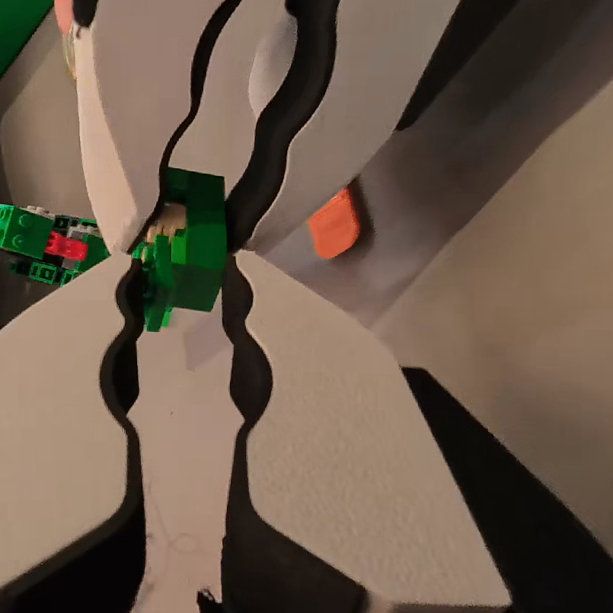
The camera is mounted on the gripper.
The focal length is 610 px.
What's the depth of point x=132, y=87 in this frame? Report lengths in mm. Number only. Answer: 116
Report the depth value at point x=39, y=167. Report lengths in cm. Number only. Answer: 33
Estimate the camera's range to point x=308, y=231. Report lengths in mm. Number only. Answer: 201
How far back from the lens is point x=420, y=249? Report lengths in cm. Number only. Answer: 18
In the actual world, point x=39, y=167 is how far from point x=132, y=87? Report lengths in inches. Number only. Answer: 10
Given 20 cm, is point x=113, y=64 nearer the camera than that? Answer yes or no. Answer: yes
